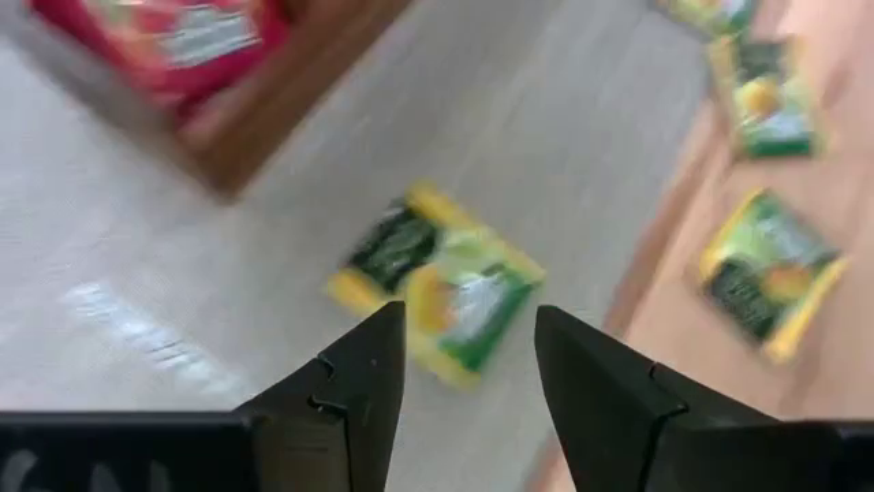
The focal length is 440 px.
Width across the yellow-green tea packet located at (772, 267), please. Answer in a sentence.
A grasp on the yellow-green tea packet located at (772, 267) requires a jaw opening of about 2.7 in.

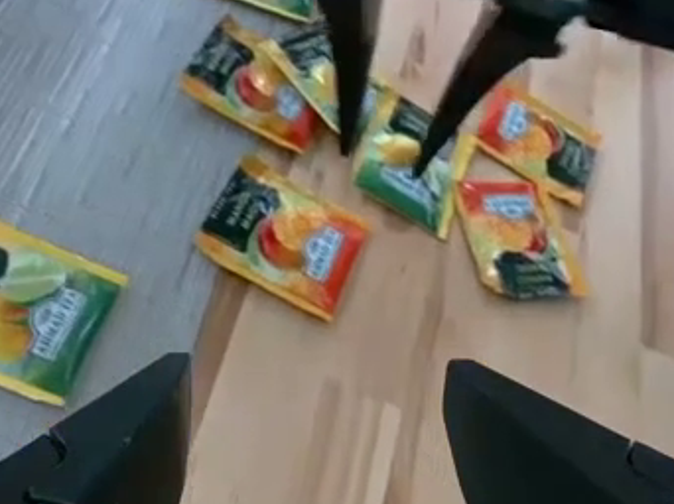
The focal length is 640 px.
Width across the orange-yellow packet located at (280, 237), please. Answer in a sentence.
A grasp on the orange-yellow packet located at (280, 237) requires a jaw opening of about 2.9 in.

